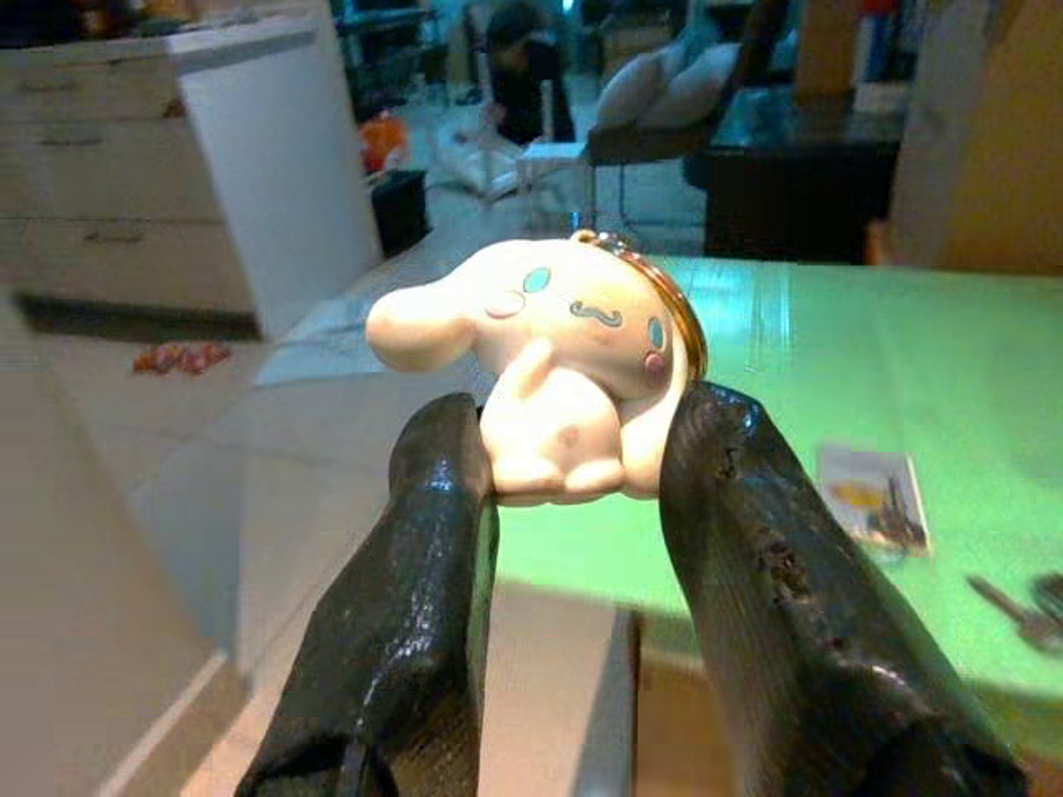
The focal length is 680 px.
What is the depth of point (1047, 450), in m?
0.36
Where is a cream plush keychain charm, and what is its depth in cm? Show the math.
Location: (588, 332)
Opposite edges: (472, 256), (658, 477)
Apparent size = sqrt((658 - 472)^2 + (477 - 256)^2) = 289 px
Actual size: about 4.6 cm
Distance = focal length * actual size / apparent size = 680 * 4.6 / 289 = 10.8 cm
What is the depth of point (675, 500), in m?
0.09
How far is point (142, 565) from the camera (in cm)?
79.7
